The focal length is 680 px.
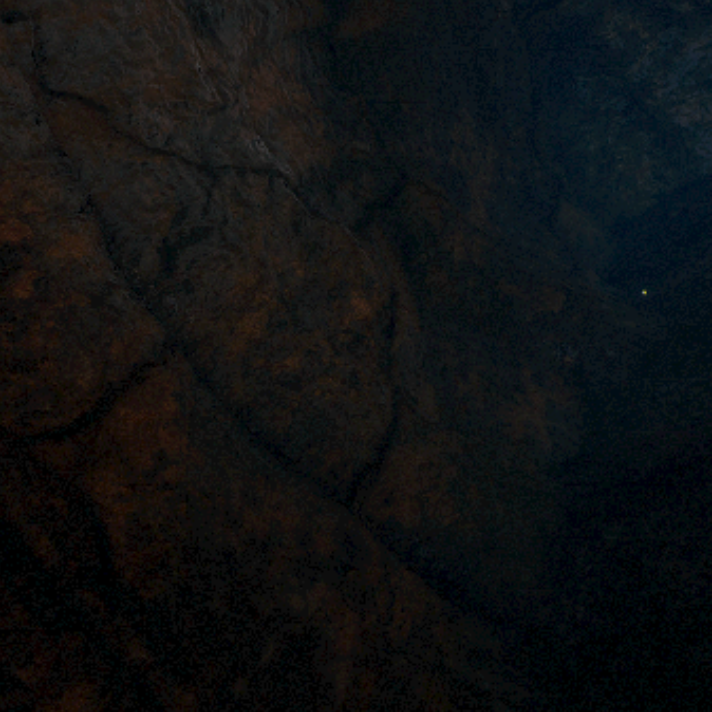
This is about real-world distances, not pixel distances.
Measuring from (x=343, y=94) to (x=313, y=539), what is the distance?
411cm

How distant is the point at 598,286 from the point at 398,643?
5.57m

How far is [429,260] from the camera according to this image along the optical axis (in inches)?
230

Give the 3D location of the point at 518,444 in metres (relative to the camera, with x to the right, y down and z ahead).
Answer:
(1.18, 0.65, 5.02)

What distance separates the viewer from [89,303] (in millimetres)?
3394

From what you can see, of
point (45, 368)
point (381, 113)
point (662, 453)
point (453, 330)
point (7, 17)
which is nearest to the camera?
point (45, 368)

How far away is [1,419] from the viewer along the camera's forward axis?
2.81 m

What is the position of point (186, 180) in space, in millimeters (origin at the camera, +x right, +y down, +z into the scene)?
(-1046, -1080, 4090)

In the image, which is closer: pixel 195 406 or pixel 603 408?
pixel 195 406

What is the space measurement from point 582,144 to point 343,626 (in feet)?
29.4

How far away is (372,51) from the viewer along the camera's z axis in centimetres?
627

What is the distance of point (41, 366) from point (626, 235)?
28.2ft

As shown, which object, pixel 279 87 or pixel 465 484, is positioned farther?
pixel 279 87

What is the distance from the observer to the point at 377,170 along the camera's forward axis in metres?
5.81

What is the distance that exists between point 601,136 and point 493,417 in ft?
22.6

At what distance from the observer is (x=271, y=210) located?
4.50 metres

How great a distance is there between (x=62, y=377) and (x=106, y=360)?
265 millimetres

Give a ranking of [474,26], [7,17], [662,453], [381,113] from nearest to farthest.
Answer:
1. [7,17]
2. [662,453]
3. [381,113]
4. [474,26]

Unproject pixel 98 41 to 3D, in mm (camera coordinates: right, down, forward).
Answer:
(-1444, -1758, 3669)

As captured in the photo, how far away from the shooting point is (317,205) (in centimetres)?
501

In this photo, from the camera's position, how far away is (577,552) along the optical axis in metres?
3.81

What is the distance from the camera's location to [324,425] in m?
4.05

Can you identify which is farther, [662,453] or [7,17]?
[662,453]
